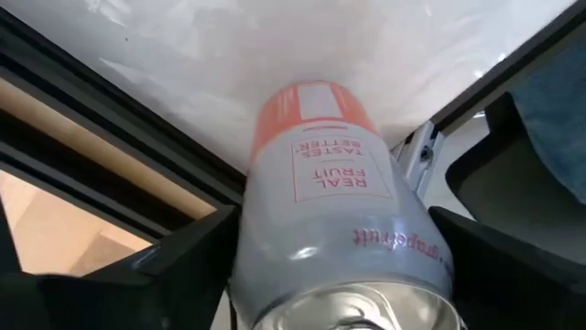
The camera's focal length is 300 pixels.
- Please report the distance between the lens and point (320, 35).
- 0.150 m
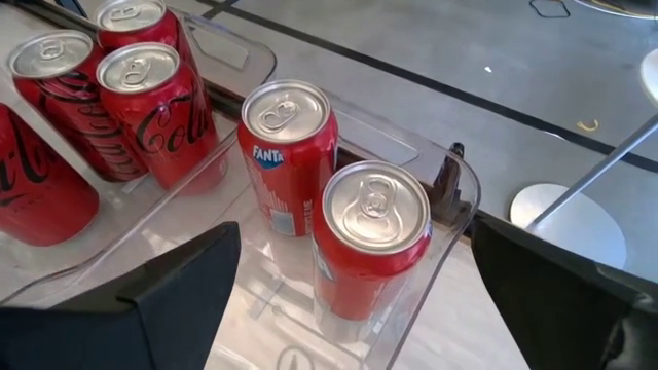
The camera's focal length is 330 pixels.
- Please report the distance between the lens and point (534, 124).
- 1.575 m
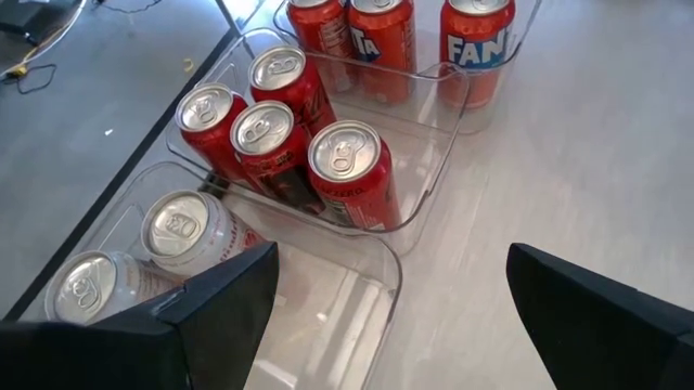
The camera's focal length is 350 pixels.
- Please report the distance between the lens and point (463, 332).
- 0.304 m
